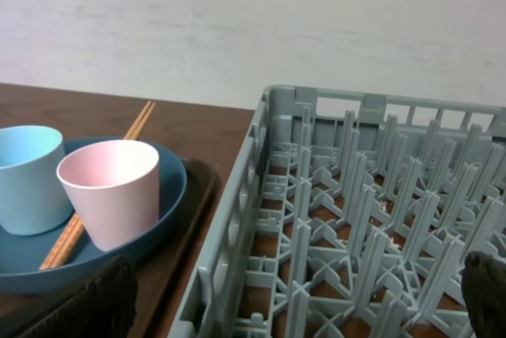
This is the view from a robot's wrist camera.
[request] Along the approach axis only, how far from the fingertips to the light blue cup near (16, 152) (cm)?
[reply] Approximately 20.6cm.
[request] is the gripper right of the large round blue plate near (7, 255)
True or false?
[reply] True.
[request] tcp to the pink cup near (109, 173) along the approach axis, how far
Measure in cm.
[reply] Approximately 19.9cm.
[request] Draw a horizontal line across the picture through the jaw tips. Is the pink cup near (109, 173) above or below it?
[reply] Above.
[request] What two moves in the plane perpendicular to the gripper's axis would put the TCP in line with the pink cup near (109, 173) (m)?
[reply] 0.171m to the left and 0.064m down.
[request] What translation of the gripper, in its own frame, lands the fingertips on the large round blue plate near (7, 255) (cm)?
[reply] 25.1cm to the left, 12.2cm down and 15.3cm forward.
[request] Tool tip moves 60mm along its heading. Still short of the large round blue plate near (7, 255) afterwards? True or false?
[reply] True.
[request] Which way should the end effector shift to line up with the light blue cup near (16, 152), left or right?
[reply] Left.
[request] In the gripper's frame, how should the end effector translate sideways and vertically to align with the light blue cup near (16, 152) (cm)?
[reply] 25.8cm to the left and 4.7cm down.
